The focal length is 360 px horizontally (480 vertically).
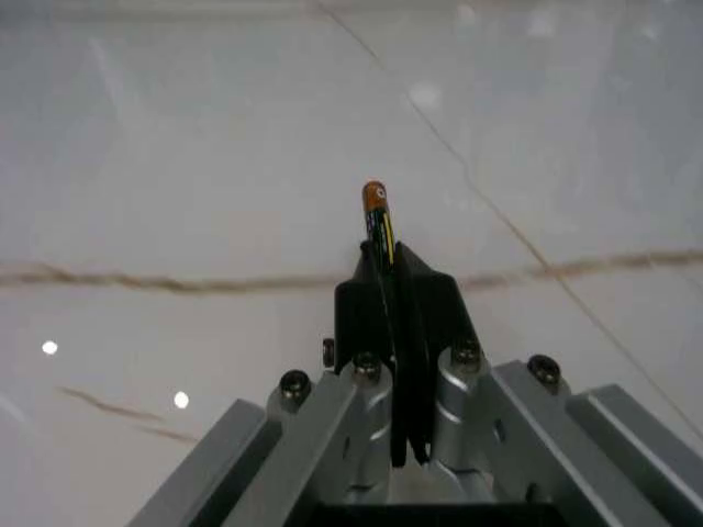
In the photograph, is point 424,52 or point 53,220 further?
point 424,52

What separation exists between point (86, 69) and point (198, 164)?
0.524 ft

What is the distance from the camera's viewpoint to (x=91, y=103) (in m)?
0.235

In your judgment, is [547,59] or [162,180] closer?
[162,180]

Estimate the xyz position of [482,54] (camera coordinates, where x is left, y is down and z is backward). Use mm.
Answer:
(-91, -107, -241)

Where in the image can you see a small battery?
(377,215)

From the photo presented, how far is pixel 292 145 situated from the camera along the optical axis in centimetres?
19.6

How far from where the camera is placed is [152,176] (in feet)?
0.611

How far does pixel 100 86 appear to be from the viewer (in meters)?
0.250

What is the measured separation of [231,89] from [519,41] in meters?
0.201

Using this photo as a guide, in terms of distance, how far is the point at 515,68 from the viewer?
22.9 cm

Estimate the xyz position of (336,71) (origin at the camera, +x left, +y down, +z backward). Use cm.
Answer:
(0.8, -9.6, -23.8)

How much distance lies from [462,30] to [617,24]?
0.110m

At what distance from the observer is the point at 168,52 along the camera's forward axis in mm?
276

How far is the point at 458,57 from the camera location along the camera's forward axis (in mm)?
241

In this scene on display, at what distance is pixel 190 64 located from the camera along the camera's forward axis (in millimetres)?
260

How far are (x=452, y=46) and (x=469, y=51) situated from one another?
13 millimetres
